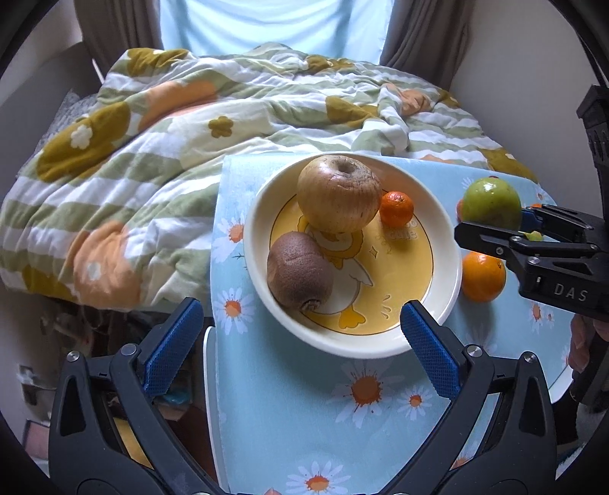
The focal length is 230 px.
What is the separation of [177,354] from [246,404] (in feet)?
0.348

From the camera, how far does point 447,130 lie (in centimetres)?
72.5

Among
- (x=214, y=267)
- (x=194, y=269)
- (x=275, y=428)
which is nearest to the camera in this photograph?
(x=275, y=428)

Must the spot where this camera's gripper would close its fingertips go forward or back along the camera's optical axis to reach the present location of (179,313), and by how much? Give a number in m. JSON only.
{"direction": "back", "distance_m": 0.041}

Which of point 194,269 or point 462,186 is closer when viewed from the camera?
point 462,186

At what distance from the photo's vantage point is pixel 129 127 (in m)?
0.482

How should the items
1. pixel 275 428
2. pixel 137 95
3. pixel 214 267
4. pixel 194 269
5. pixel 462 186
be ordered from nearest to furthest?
1. pixel 275 428
2. pixel 214 267
3. pixel 462 186
4. pixel 194 269
5. pixel 137 95

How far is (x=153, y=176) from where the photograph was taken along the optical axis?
0.467 metres

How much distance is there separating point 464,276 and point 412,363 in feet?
0.327

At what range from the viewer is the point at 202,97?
591 mm

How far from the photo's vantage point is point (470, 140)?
0.667 metres

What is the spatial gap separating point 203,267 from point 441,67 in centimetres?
161.1

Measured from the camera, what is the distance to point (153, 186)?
46.8 centimetres

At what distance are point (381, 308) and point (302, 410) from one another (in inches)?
4.29

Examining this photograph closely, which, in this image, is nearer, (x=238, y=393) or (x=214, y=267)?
(x=238, y=393)

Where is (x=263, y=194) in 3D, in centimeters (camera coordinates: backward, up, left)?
(-20.2, 3.4, 3.5)

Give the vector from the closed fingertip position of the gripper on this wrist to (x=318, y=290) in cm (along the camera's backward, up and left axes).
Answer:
(-2.8, -0.5, -1.1)

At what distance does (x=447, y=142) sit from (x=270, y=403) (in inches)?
33.76

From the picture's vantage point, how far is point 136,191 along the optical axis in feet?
1.482

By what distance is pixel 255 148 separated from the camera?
21.10 inches

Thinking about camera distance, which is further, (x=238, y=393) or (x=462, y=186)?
(x=462, y=186)

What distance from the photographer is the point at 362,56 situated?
3.748ft

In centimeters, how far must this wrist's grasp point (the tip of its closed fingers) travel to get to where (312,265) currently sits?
3.6

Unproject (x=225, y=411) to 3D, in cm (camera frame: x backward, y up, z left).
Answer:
(-13.6, -13.8, 6.0)

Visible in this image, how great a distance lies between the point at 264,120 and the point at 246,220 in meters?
0.483

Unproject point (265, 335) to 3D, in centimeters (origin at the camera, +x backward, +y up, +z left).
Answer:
(-17.6, -8.3, 3.0)

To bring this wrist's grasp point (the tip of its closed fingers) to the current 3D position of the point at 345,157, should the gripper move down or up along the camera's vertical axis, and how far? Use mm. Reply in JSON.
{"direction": "up", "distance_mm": 101}
